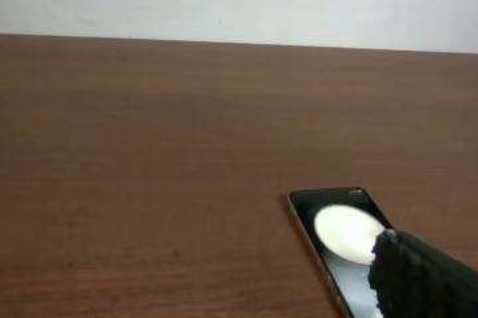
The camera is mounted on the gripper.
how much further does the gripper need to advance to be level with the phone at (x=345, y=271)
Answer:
The remaining forward travel before the fingers are even with the phone at (x=345, y=271) is 14.3 cm.
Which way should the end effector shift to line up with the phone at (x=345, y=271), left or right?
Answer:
In this image, the phone at (x=345, y=271) sits on the gripper's right.
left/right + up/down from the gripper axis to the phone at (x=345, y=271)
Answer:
The in-plane displacement from the gripper axis to the phone at (x=345, y=271) amounts to 11.3 cm to the right and 16.7 cm down.
